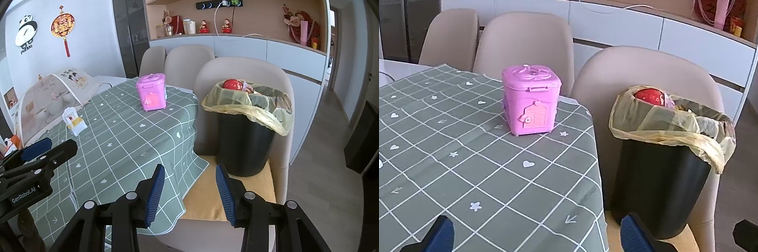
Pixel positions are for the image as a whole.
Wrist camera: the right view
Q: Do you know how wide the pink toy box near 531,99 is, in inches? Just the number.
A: 3.3
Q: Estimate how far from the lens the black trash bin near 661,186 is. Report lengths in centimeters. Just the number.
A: 43.8
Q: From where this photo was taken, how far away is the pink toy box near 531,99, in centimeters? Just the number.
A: 37.1
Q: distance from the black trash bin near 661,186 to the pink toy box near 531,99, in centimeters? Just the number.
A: 28.0
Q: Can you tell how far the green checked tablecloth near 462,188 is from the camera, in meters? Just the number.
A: 0.312
